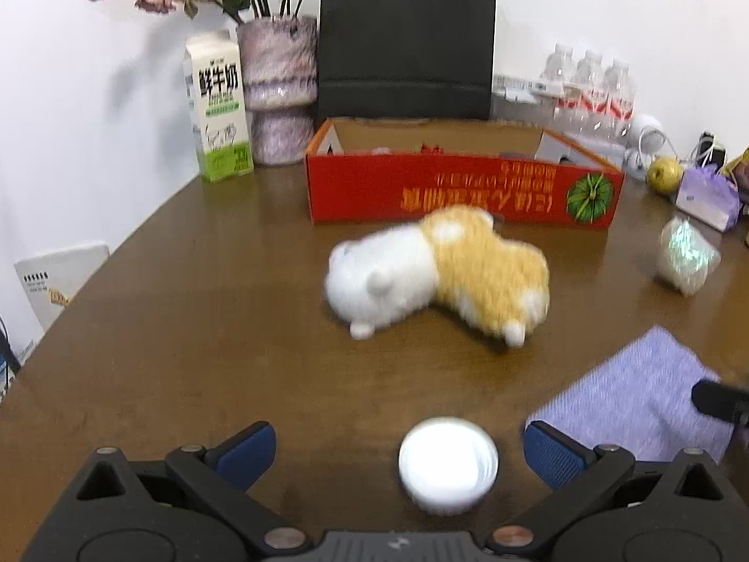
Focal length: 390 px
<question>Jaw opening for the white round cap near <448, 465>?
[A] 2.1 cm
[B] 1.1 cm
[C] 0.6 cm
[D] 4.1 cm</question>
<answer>D</answer>
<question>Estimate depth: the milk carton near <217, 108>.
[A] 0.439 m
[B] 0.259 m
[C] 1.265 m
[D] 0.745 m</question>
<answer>A</answer>
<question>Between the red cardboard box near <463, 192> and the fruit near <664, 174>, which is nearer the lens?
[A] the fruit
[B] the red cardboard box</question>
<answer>B</answer>
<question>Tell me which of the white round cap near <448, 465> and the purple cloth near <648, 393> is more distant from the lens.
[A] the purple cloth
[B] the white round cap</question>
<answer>A</answer>
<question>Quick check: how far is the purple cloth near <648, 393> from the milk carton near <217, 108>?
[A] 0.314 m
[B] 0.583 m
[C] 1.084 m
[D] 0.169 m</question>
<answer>B</answer>
